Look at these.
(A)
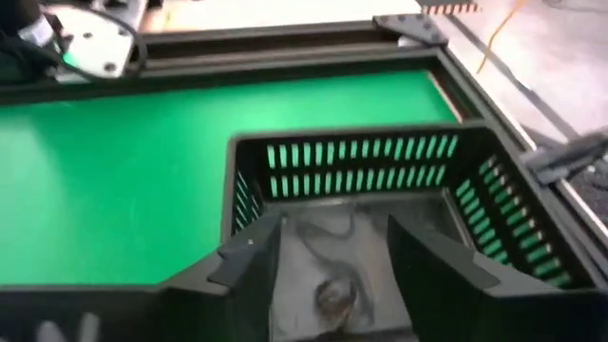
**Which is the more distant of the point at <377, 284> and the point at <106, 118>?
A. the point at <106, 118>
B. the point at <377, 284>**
A.

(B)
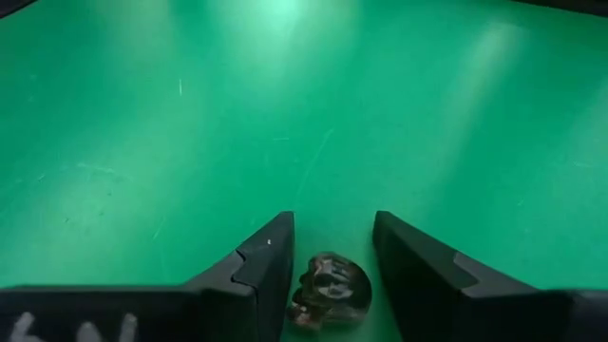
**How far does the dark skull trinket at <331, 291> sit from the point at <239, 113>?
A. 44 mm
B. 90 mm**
B.

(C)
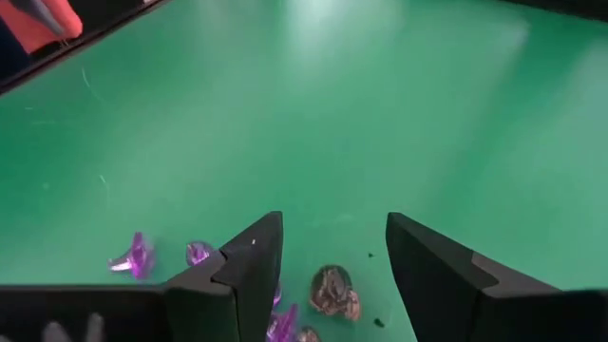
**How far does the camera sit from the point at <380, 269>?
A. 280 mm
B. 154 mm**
B.

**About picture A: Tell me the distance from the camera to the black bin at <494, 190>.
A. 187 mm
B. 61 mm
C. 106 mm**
A.

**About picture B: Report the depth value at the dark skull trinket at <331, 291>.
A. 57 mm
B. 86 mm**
B.

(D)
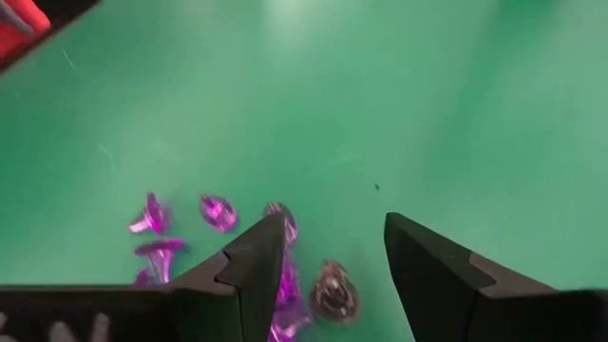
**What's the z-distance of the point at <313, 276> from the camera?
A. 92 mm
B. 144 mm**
B.

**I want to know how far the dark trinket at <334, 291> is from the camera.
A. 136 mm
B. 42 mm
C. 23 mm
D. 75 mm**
A.

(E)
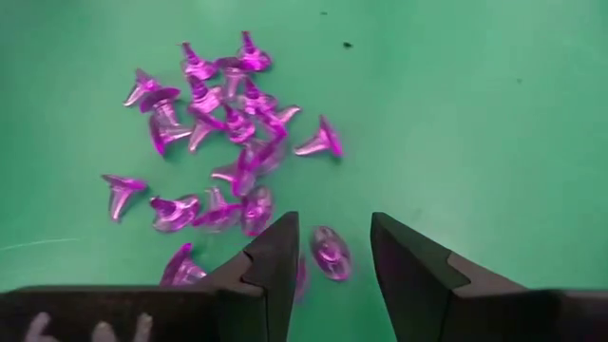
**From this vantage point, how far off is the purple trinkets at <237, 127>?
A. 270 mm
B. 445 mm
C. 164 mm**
C.

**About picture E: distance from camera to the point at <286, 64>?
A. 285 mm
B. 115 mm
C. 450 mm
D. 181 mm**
D.

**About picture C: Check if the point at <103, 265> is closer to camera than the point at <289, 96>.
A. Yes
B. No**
A.

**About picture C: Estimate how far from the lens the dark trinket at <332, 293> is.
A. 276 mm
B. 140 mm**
B.

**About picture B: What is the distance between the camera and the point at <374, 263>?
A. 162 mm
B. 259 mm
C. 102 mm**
C.

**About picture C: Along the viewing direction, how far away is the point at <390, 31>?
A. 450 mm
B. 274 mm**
B.

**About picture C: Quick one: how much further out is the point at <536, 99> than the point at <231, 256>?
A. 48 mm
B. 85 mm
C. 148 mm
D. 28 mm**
C.

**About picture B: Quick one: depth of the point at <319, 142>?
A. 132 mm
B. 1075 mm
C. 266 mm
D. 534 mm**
A.

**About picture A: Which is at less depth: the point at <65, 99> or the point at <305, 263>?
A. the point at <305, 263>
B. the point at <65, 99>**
A.

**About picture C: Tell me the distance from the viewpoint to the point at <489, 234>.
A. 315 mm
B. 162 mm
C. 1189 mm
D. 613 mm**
B.

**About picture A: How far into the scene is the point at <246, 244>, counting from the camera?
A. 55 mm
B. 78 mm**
B.

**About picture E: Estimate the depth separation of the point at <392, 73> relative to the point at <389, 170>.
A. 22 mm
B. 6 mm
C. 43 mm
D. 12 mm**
A.

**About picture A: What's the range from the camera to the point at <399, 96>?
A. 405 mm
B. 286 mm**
B.

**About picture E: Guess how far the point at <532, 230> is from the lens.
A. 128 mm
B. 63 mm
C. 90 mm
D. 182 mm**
A.

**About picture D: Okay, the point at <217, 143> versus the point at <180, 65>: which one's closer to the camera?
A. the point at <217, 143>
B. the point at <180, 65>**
A.

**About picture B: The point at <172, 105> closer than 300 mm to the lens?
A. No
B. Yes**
B.

